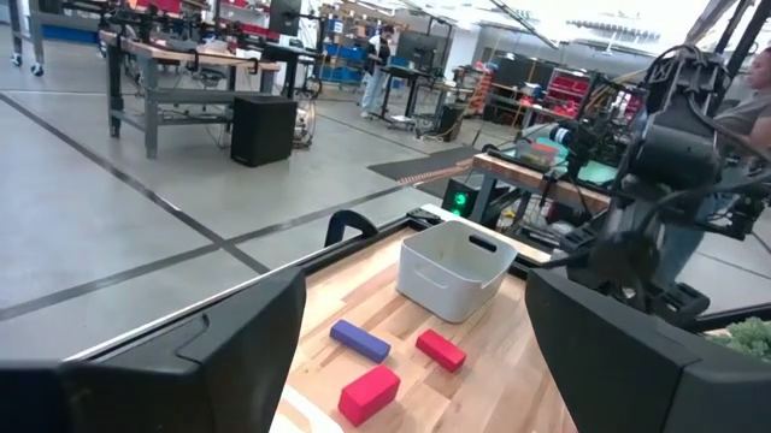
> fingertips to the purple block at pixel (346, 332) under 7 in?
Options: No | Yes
No
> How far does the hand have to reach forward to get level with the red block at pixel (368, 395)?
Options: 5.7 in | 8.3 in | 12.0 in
8.3 in
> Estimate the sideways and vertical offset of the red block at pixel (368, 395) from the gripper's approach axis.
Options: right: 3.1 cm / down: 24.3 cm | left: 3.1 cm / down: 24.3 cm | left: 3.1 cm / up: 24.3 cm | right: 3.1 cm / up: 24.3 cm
left: 3.1 cm / down: 24.3 cm
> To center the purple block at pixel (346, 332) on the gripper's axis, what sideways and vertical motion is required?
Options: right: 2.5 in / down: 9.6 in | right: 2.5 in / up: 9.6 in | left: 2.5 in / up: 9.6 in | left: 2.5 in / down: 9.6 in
left: 2.5 in / down: 9.6 in
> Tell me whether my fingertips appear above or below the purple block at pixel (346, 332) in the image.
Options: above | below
above
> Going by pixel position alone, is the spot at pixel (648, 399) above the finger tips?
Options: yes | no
no
